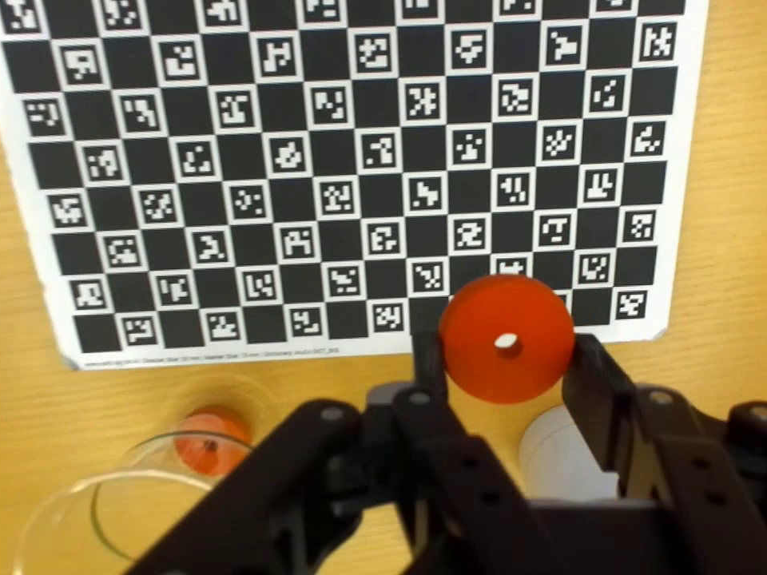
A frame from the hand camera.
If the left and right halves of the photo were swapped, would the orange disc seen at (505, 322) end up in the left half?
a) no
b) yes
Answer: b
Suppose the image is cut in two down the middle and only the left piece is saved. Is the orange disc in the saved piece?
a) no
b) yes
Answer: a
